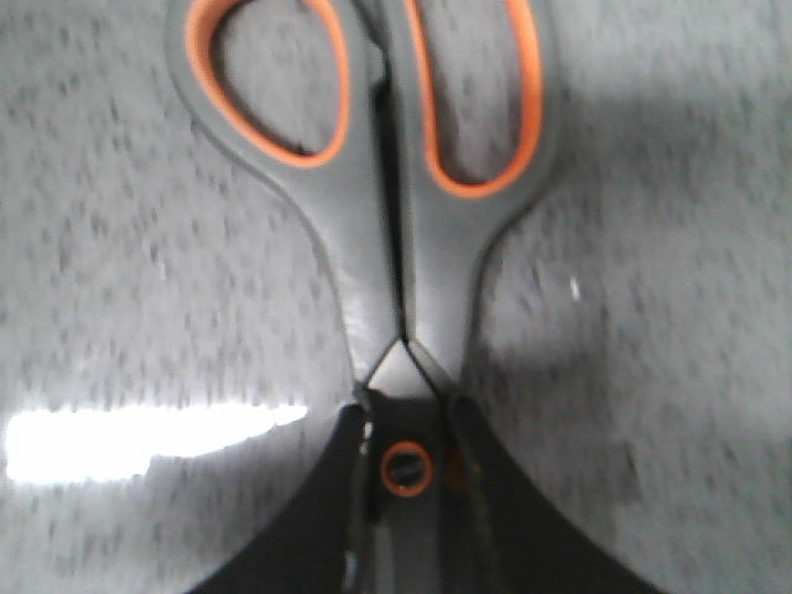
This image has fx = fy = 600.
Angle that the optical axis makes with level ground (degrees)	88°
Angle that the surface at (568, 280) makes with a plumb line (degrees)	90°
